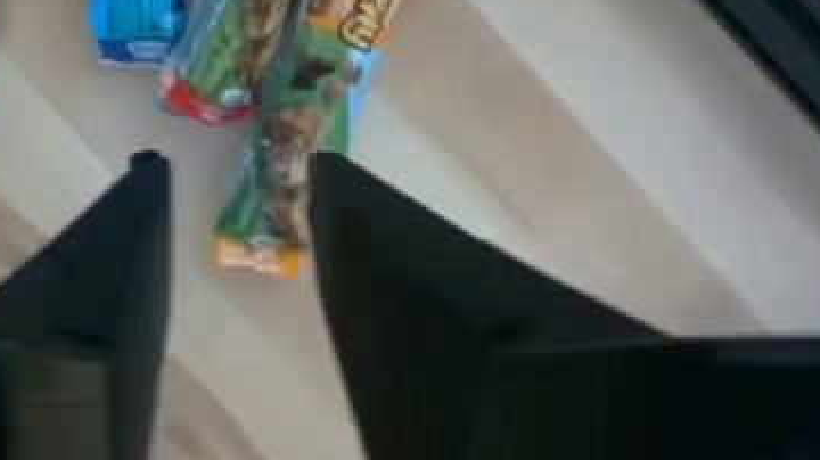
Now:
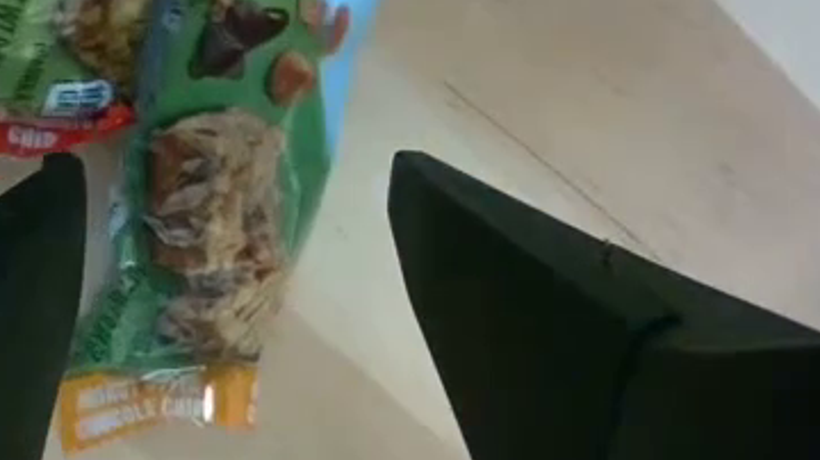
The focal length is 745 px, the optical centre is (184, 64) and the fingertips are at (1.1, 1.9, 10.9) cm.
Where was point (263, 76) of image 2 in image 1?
[323, 91]
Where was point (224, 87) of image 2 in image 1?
[305, 95]
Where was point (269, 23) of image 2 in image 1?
[328, 68]
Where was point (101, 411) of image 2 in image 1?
[229, 254]
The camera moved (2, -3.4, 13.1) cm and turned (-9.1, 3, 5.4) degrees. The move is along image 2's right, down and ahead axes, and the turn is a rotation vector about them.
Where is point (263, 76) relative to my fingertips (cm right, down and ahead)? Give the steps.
In image 1: (323, 91)
Lens distortion: small
With the camera's turn undone = (323, 91) rotated by (9.1, -3, -5.4) degrees = (280, -39)
Shift in y = -39 − 76 = -115 px
Pixels from centre = -39 − 64 = -103 px
Depth = (focal length × move down − pixels from centre × move ahead) ÷ shift = (745 × (-3.4) − (-103) × 13.1) ÷ (-115) = (-2533 − (-1349.3)) ÷ (-115) = -1183.7 ÷ (-115) = 10.3 cm
Right of the camera = (x − centre x) × depth ÷ focal length = (263 − 184) × 10.3 ÷ 745 = 1.1 cm
Down from the camera = (y − centre y) × depth ÷ focal length = (76 − 64) × 10.3 ÷ 745 = 0.2 cm
Offset = (right, down, depth) − fingertips = (1.1, 0.2, 10.3) − (1.1, 1.9, 10.9) = (0.0, -1.7, -0.6) cm
Would the fingertips close on that exact spot? maybe
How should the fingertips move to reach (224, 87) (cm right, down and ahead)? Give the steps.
In image 1: (305, 95)
Lens distortion: small
With the camera's turn undone = (305, 95) rotated by (9.1, -3, -5.4) degrees = (263, -33)
Shift in y = -33 − 87 = -120 px
Pixels from centre = -33 − 64 = -97 px
Depth = (focal length × move down − pixels from centre × move ahead) ÷ shift = (745 × (-3.4) − (-97) × 13.1) ÷ (-120) = (-2533 − (-1270.7)) ÷ (-120) = -1262.3 ÷ (-120) = 10.5 cm
Right of the camera = (x − centre x) × depth ÷ focal length = (224 − 184) × 10.5 ÷ 745 = 0.6 cm
Down from the camera = (y − centre y) × depth ÷ focal length = (87 − 64) × 10.5 ÷ 745 = 0.3 cm
Offset = (right, down, depth) − fingertips = (0.6, 0.3, 10.5) − (1.1, 1.9, 10.9) = (-0.5, -1.6, -0.4) cm
Would the fingertips close on that exact spot? maybe
